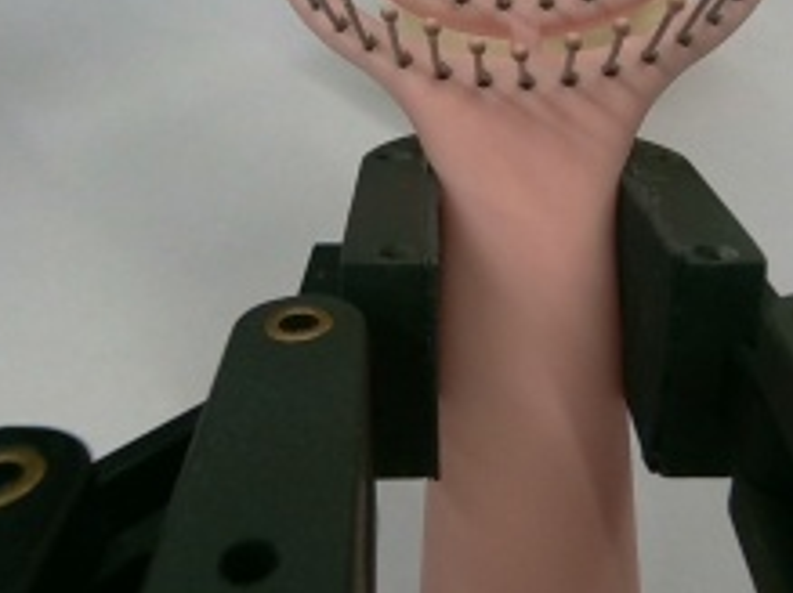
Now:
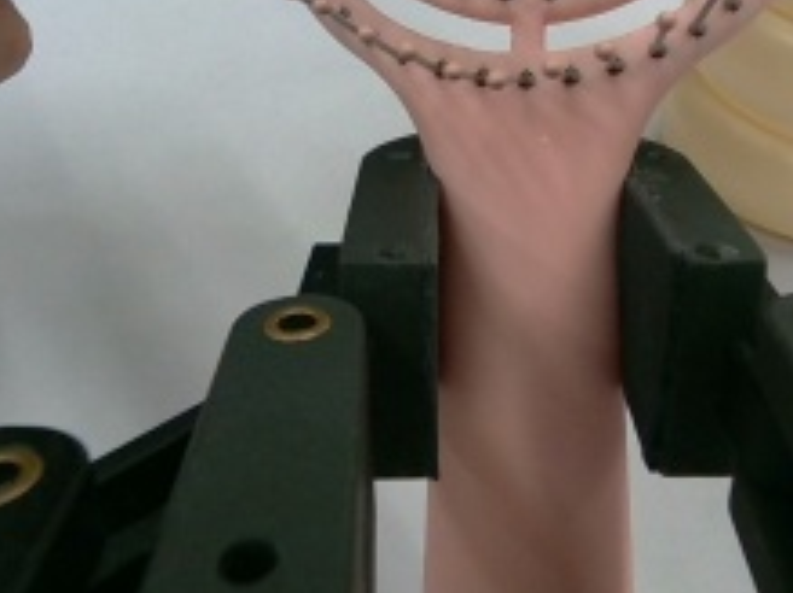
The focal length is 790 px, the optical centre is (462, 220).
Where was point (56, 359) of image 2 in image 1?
out of view
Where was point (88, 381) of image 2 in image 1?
out of view
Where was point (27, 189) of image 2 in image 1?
out of view
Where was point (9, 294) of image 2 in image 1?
out of view
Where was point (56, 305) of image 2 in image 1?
out of view
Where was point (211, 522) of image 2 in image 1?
on the gripper
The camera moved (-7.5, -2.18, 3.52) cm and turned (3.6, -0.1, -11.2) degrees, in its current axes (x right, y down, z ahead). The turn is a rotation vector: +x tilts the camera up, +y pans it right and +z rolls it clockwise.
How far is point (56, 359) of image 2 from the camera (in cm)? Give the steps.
In image 1: out of view, so can't triangulate
Depth ≈ 18.7 cm
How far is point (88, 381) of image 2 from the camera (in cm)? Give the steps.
In image 1: out of view, so can't triangulate
Depth ≈ 18.3 cm
